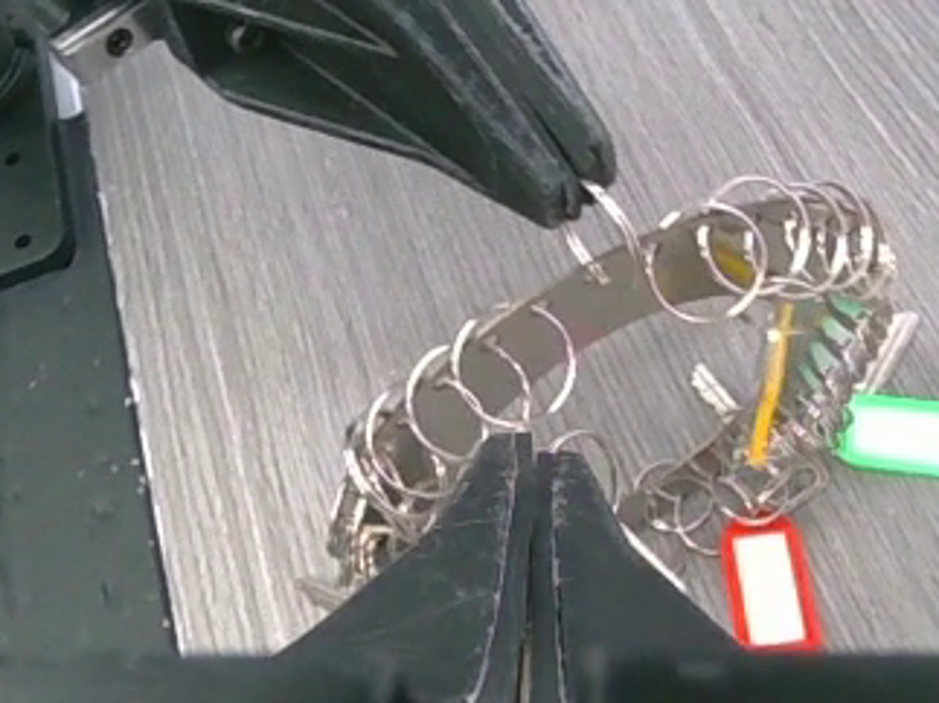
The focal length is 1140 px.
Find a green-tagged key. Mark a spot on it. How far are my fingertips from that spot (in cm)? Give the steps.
Where the fingertips would meet: at (529, 478), depth ≈ 14.9 cm
Green-tagged key: at (917, 437), depth ≈ 31.4 cm
Ahead = object depth − fingertip depth = 31.4 − 14.9 = 16.5 cm
Right of the fingertips ≈ 10.4 cm
Down from the fingertips ≈ 0.9 cm
Straight-line distance = √(ahead² + right² + down²) = √(16.5² + 10.4² + 0.9²) = 19.5 cm
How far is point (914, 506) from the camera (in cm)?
31.3
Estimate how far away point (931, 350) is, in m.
0.33
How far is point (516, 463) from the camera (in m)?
0.14
